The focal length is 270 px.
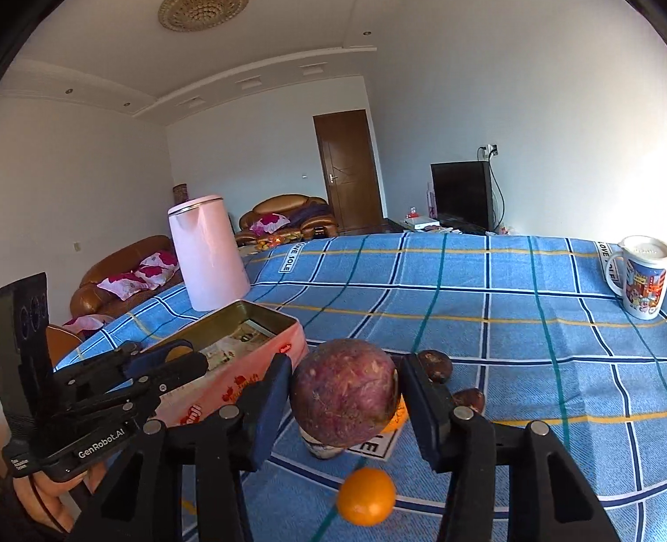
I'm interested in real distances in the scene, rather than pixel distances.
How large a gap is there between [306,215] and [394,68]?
7.480 feet

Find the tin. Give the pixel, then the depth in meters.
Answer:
[253,339], 0.354 meters

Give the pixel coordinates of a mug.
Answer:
[644,277]

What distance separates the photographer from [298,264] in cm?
55.3

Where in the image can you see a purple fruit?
(345,392)

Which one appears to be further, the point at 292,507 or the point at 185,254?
the point at 185,254

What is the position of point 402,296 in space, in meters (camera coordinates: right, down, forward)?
(0.103, 0.037, 0.394)

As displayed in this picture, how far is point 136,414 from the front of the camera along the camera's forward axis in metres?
0.097

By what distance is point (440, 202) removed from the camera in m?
2.025

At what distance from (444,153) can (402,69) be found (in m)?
1.222

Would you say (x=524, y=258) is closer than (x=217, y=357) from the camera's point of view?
No

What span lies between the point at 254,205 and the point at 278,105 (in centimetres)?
174.9

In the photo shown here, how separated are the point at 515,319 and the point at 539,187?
1277mm

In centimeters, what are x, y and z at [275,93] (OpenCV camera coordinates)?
(-97.3, -293.9, 370.6)

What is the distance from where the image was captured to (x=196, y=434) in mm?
62

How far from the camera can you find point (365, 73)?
3560 millimetres

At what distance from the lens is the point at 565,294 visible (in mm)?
287

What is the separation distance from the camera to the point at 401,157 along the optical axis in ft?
10.411

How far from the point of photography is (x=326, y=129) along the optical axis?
4033 millimetres

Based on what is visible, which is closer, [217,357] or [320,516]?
[320,516]
